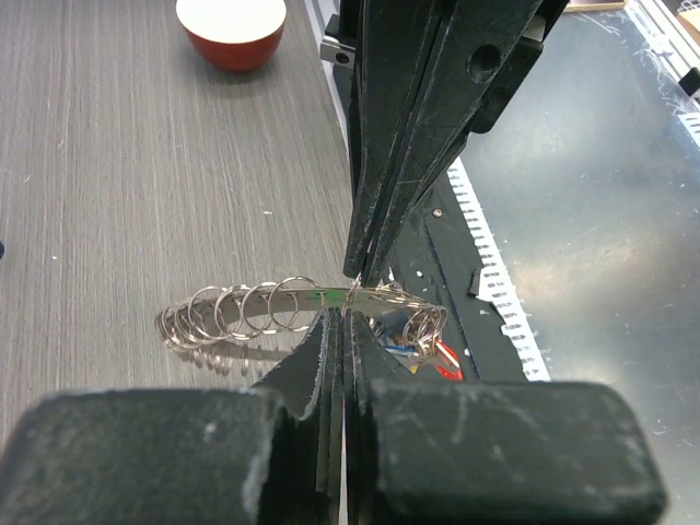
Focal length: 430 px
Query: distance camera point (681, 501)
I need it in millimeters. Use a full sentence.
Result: In this image, the depth of point (681, 501) is roughly 356 mm.
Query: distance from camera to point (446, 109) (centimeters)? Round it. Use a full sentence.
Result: Point (446, 109) is at a depth of 12 cm.
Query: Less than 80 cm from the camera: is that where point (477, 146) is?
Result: yep
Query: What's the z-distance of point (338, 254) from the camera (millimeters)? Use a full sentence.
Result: Point (338, 254) lies at roughly 419 mm from the camera.
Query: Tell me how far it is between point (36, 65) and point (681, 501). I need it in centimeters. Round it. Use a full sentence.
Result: The actual distance between point (36, 65) and point (681, 501) is close to 77 cm.
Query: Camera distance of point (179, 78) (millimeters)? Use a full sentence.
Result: Relative to the camera, point (179, 78) sits at a depth of 495 mm.
